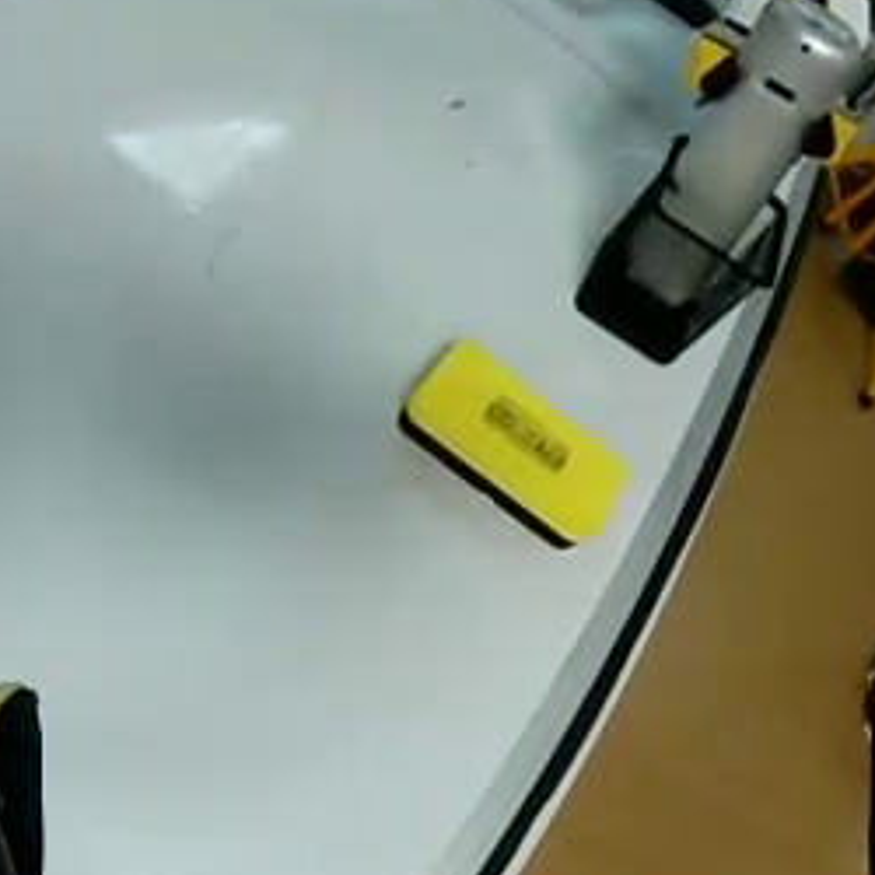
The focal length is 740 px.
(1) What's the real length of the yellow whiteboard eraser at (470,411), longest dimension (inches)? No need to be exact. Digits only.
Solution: 4
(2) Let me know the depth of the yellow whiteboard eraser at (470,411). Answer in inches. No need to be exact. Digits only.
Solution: 14
